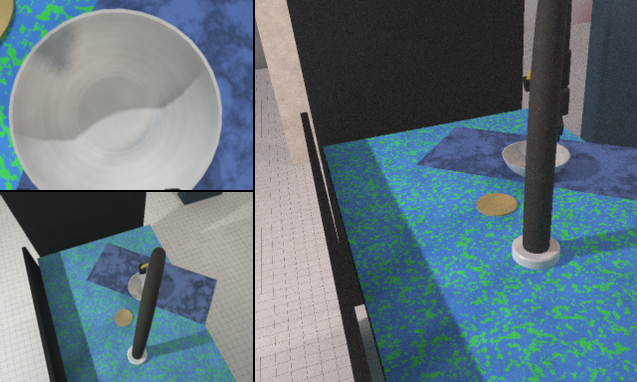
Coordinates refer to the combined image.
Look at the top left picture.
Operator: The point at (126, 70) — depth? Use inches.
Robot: 8.3 inches
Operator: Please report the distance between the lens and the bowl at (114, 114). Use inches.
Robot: 8.3 inches
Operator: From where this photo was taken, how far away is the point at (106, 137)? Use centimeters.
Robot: 21.1 centimeters
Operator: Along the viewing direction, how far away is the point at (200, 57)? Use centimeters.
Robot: 17.2 centimeters
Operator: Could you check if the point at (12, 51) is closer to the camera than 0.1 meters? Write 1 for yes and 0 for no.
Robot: 0
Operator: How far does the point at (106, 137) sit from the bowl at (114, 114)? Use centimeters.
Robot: 2.3 centimeters
